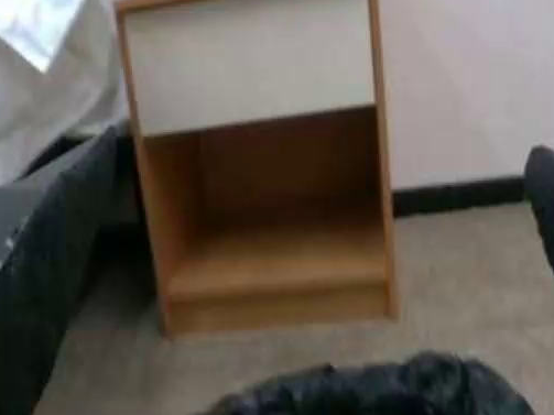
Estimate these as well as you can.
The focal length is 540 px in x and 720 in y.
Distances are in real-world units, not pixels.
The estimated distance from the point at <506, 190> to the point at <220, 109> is 660 mm.
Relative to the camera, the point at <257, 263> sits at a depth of 957 mm.
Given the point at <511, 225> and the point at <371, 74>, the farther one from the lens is the point at <511, 225>.
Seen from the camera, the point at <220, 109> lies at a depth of 820 mm.
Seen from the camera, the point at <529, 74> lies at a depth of 1084 mm.
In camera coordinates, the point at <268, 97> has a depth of 807 mm.
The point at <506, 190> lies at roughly 1140 mm from the camera.
